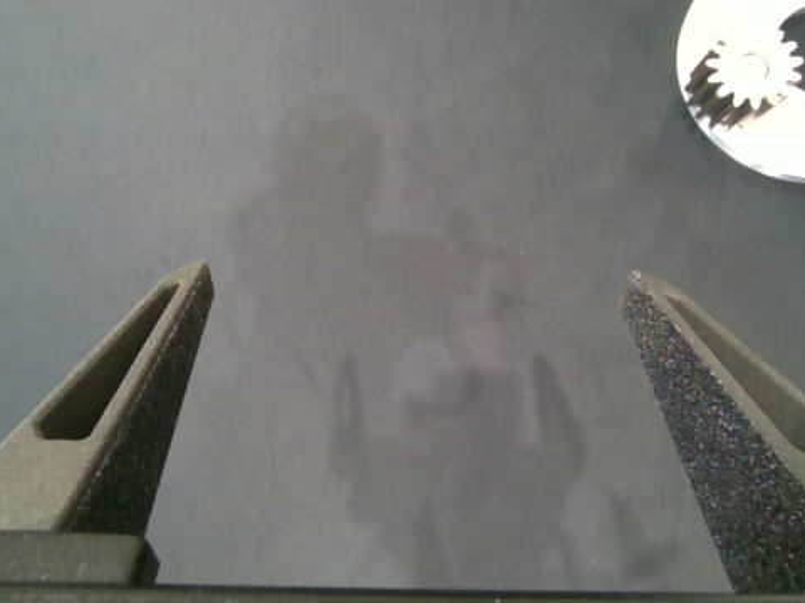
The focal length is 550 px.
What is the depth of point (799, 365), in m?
0.269
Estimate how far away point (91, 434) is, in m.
0.077
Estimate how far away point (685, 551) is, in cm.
26.8
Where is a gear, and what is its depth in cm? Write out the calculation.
Location: (747, 76)
Edges: (724, 41), (763, 111)
Size in the image = sqrt((763 - 724)^2 + (111 - 41)^2) = 80 px
Real size ≈ 3.8 cm
Distance = focal length * real size / size in the image = 550 * 3.8 / 80 = 26.1 cm
